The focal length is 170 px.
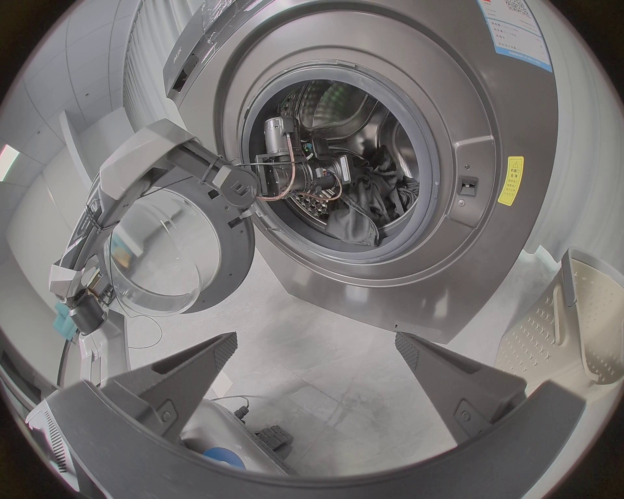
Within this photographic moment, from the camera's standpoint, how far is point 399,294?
318mm

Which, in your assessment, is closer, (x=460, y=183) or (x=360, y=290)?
(x=460, y=183)

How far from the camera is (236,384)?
0.47 metres

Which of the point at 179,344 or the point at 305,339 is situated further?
the point at 179,344

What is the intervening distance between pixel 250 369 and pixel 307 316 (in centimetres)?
28.8

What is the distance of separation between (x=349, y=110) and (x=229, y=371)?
3.062 ft

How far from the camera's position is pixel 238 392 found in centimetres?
44.4

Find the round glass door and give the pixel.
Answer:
[169, 252]

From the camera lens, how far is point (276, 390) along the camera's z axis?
43.1 centimetres

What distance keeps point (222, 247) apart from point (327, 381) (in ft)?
1.55

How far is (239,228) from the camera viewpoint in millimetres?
362

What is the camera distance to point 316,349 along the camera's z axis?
0.50m

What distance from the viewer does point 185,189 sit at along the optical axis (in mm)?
275

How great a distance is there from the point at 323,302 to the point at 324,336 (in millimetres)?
117

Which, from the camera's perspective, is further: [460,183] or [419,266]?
[419,266]

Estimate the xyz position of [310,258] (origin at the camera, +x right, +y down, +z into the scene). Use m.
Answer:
(-0.003, 0.023, 0.412)

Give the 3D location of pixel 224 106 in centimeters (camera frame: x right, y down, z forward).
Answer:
(-14.5, -23.8, 20.8)

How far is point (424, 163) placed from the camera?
0.486 ft
